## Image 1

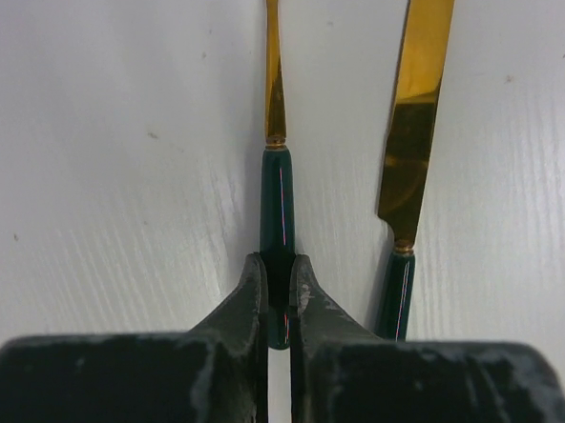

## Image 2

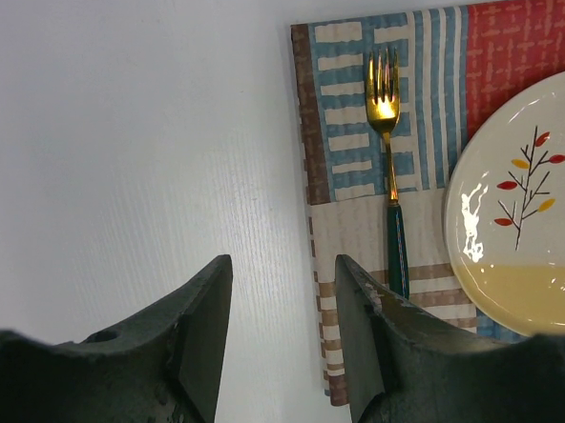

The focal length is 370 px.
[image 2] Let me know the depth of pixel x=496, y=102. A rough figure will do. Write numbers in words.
two hundred sixty-seven millimetres

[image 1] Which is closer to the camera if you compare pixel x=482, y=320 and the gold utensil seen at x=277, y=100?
the gold utensil seen at x=277, y=100

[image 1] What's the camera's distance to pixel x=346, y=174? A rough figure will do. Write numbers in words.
one hundred forty millimetres

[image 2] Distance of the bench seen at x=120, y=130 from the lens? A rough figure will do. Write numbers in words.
two hundred eighty-four millimetres

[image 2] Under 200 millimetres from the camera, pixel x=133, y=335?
yep

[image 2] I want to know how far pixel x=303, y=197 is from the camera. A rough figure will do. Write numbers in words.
two hundred eighty-nine millimetres

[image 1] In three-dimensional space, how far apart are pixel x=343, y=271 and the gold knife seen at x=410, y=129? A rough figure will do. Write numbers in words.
sixty-one millimetres

